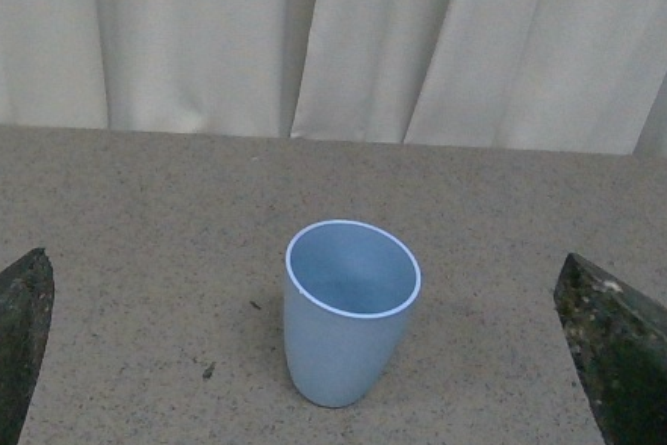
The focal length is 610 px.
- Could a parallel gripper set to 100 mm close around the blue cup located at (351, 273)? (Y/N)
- Y.
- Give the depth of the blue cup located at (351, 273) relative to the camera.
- The blue cup located at (351, 273) sits about 39.9 cm away.
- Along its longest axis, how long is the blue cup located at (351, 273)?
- It measures roughly 11.5 cm.
